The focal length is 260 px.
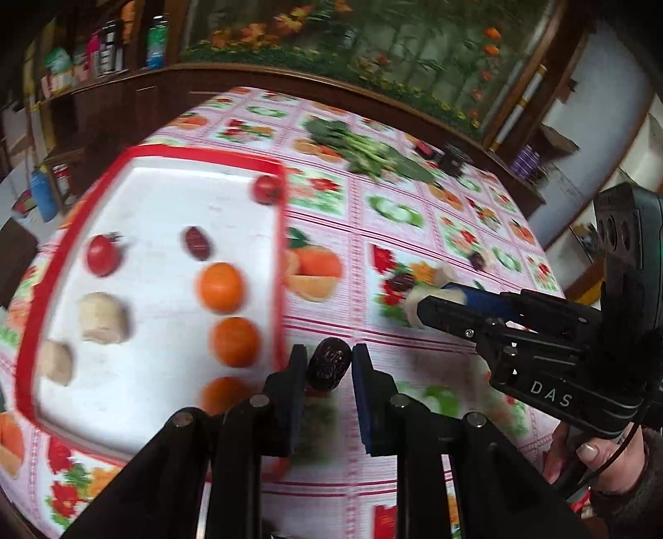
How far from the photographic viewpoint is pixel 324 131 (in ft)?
1.295

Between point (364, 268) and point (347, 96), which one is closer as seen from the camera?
point (364, 268)

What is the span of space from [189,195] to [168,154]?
69mm

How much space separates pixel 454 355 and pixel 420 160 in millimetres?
452

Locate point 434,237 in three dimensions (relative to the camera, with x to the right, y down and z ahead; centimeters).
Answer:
(14.3, -6.4, 31.8)

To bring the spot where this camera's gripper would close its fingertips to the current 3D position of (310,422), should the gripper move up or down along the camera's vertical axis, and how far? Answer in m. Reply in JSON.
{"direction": "down", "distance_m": 0.057}

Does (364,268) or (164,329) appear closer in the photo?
(164,329)

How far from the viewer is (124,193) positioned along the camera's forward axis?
0.197 m

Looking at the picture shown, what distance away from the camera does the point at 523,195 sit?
1181 mm

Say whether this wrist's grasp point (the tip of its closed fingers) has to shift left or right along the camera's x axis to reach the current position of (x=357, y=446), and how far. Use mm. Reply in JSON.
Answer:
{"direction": "right", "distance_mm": 21}

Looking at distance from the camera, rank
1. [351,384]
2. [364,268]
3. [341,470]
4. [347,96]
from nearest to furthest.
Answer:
[341,470] → [351,384] → [364,268] → [347,96]

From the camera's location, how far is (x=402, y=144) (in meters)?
0.511

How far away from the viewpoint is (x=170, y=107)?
0.893 metres

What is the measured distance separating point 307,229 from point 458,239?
23.3 centimetres

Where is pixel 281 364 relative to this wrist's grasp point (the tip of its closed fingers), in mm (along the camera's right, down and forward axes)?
(-29, 15, 24)

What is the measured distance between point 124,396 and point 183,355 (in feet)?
0.180

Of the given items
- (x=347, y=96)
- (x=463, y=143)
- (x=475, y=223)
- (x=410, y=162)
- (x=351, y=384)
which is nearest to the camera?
(x=351, y=384)

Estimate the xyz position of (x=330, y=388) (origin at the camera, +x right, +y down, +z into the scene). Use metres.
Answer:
(0.001, 0.050, 0.116)

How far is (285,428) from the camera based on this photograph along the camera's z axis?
0.225 ft

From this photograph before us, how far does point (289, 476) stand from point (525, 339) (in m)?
0.155

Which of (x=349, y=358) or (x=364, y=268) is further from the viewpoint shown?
(x=364, y=268)

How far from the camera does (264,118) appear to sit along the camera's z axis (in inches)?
15.46

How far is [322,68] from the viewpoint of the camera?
0.886 meters

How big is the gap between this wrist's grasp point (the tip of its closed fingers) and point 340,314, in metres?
0.080

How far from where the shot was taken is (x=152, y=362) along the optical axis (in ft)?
0.442

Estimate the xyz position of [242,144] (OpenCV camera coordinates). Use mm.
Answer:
(-127, -209, 319)
